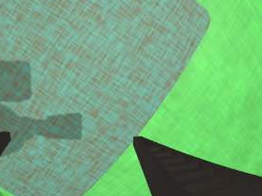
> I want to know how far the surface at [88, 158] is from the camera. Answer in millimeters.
241 millimeters.
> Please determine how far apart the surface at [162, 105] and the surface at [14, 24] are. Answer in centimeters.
20 centimeters.
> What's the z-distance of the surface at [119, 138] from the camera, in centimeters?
24 centimeters.
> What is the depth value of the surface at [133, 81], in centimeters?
23 centimeters.
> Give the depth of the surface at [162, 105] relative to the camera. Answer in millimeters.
246 millimeters.
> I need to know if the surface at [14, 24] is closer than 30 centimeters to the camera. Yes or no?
Yes.
